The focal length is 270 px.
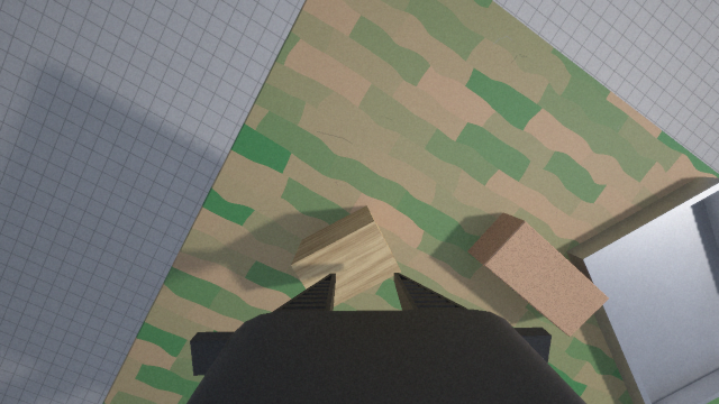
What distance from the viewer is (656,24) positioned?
1.000m

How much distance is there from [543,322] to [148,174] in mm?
1216

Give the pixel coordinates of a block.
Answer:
(346, 256)

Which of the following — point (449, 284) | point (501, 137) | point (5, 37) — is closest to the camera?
point (501, 137)

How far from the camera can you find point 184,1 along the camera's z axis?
2.899ft

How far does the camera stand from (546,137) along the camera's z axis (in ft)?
0.771

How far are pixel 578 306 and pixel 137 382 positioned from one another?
1.351 ft

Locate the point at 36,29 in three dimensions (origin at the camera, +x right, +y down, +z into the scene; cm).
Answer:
(-105.6, -56.4, 87.1)

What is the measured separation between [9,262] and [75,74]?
2.488 feet

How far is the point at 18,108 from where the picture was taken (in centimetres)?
91.0

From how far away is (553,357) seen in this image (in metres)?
0.281

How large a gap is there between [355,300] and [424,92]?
0.641ft

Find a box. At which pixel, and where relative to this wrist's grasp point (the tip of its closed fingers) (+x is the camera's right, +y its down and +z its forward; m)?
(538,273), offset (0.148, 0.014, 0.061)

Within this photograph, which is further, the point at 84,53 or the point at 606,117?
the point at 84,53

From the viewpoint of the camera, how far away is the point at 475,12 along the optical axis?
0.212 m

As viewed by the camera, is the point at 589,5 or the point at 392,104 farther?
the point at 589,5

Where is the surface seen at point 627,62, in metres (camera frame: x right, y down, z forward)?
(1.026, -0.535, 1.019)

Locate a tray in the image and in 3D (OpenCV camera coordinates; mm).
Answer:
(662, 294), at (308, 94, 271)

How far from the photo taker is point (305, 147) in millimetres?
223

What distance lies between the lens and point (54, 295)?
1.042 metres
